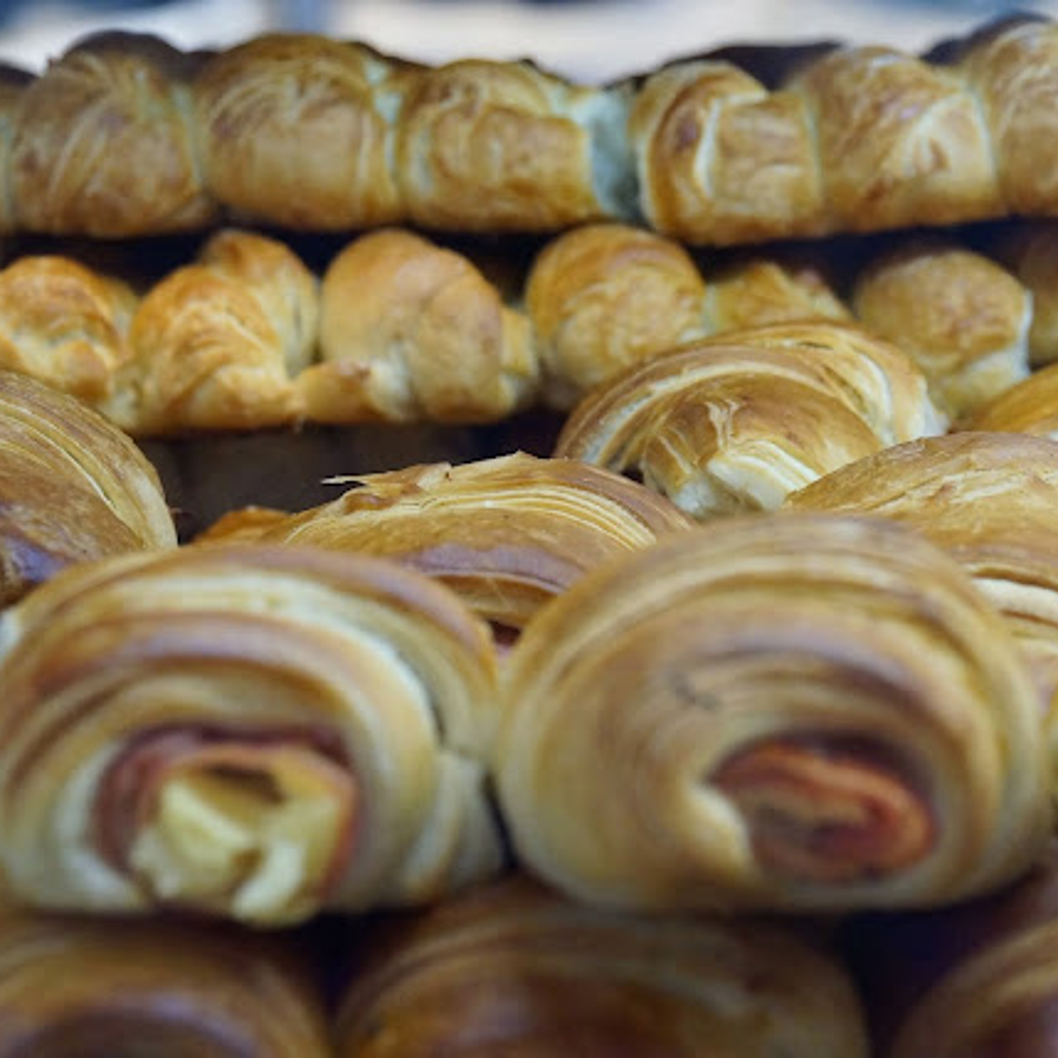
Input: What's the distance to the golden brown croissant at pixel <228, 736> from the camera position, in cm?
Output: 37.2
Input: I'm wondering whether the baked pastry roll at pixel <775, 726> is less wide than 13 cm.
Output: yes
